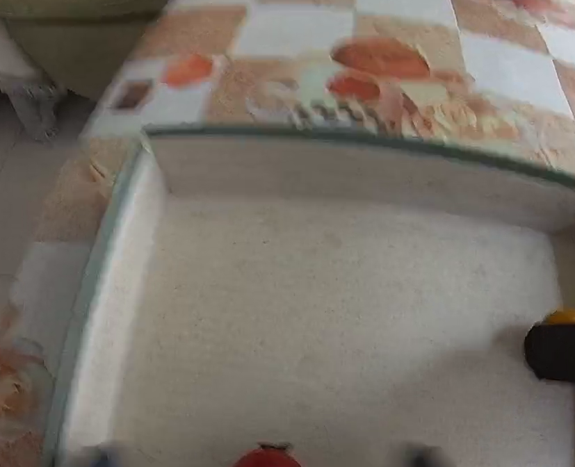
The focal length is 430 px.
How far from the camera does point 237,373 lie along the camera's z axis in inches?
5.27

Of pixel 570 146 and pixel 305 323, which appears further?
pixel 570 146

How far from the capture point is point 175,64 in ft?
0.746

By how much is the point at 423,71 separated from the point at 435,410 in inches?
6.83

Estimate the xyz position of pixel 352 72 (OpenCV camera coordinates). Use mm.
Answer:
(34, -86, 214)

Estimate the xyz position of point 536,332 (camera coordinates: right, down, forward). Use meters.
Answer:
(0.086, 0.029, 0.127)

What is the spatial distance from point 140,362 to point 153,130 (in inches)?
3.35

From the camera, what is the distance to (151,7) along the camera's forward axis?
65.4 cm

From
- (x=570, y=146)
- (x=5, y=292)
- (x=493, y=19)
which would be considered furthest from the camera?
(x=5, y=292)

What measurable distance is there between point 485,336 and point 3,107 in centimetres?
147.0

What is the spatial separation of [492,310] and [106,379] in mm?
134

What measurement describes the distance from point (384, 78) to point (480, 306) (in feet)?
0.421

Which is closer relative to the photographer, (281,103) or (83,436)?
(83,436)

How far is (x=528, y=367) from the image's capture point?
13.1cm

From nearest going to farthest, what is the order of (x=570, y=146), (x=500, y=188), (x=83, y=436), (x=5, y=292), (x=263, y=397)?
(x=83, y=436) → (x=263, y=397) → (x=500, y=188) → (x=570, y=146) → (x=5, y=292)

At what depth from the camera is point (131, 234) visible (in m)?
0.137

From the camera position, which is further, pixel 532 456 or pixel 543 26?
pixel 543 26

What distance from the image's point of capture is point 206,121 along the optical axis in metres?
0.199

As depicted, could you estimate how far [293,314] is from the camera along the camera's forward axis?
0.472 feet

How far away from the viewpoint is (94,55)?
75.3cm

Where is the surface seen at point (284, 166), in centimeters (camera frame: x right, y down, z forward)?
(-0.1, -2.6, 16.4)

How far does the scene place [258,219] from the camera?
0.165m

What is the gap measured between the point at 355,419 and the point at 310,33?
20.9 cm
